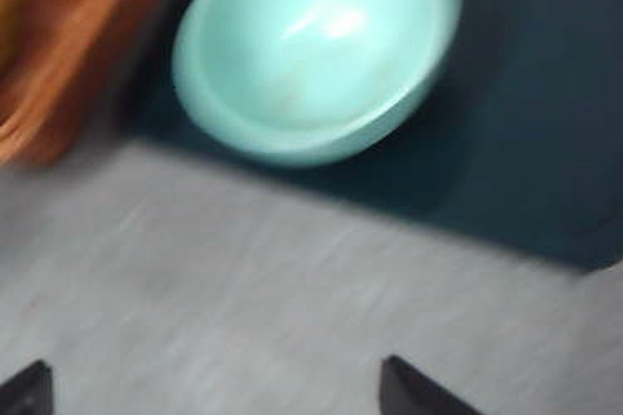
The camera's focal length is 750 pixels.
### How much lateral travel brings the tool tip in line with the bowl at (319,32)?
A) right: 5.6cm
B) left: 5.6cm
A)

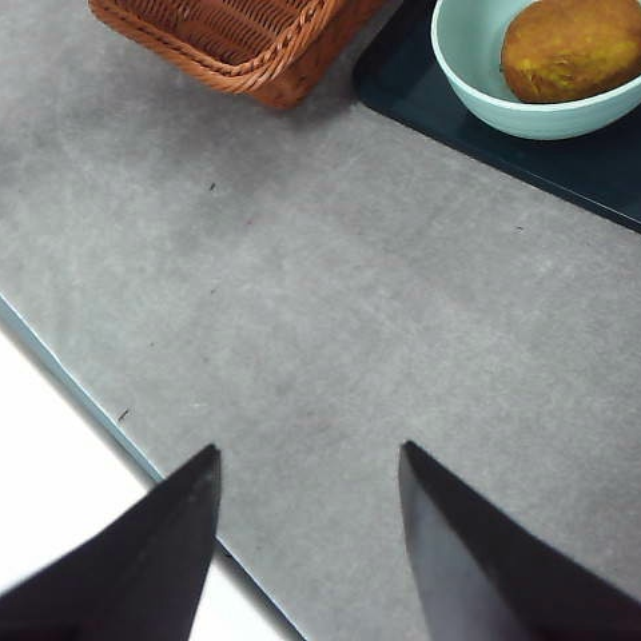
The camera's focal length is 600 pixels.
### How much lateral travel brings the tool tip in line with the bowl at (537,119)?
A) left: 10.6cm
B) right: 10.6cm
B)

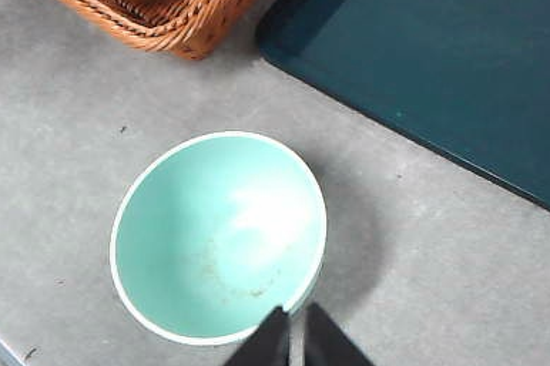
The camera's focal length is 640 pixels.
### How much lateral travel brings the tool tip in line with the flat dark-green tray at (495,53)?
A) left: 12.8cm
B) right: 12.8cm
B)

